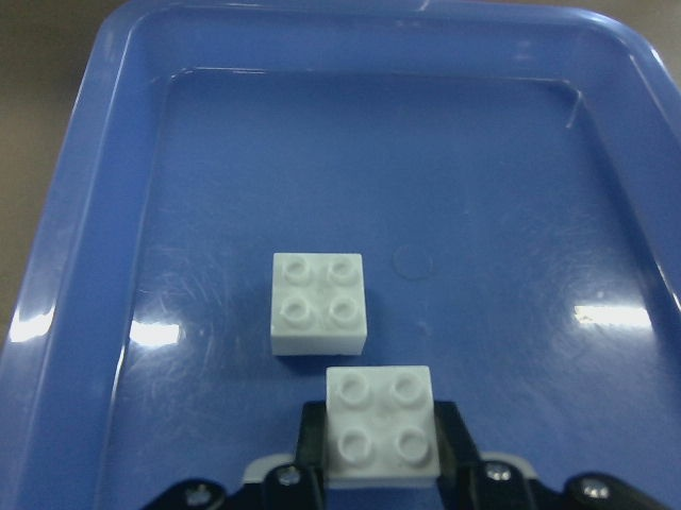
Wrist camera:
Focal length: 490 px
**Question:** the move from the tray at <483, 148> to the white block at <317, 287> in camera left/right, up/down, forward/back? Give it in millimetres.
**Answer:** 77 left, then 63 down, then 67 back

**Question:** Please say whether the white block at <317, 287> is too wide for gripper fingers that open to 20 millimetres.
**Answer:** yes

